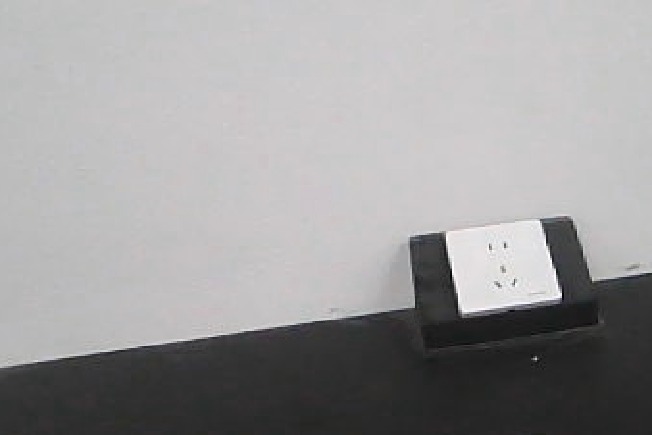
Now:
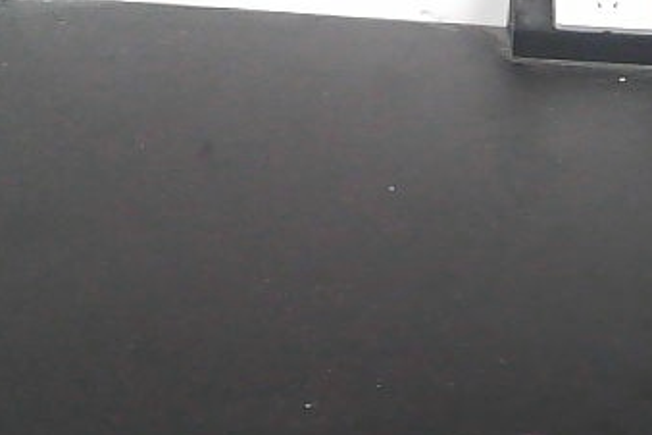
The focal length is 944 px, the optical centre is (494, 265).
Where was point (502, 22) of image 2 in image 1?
[410, 306]
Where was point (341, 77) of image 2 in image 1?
[258, 422]
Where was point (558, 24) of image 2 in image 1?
[463, 312]
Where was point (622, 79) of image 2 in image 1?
[536, 358]
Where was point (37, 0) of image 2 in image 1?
out of view
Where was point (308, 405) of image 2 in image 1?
out of view
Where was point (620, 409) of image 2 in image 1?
out of view
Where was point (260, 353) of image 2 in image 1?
out of view
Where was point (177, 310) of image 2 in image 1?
out of view
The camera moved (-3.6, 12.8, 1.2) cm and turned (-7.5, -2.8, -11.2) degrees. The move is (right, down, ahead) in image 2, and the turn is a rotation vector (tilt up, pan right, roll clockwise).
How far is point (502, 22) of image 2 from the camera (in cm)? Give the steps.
In image 1: (410, 306)
Lens distortion: small
With the camera's turn undone = (410, 306) rotated by (7.5, 2.8, 11.2) degrees = (462, 170)
Disparity in y = 170 − 22 = 148 px
Pixels from centre = 170 − 265 = -95 px
Depth = (focal length × move down − pixels from centre × move ahead) / disparity = (944 × 12.8 − (-95) × 1.2) / 148 = (12083.2 − (-114)) / 148 = 12197.2 / 148 = 82.4 cm
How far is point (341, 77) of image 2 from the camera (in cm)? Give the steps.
In image 1: (258, 422)
Lens distortion: small
With the camera's turn undone = (258, 422) rotated by (7.5, 2.8, 11.2) degrees = (295, 254)
Disparity in y = 254 − 77 = 177 px
Pixels from centre = 254 − 265 = -11 px
Depth = (focal length × move down − pixels from centre × move ahead) / disparity = (944 × 12.8 − (-11) × 1.2) / 177 = (12083.2 − (-13.2)) / 177 = 12096.4 / 177 = 68.3 cm
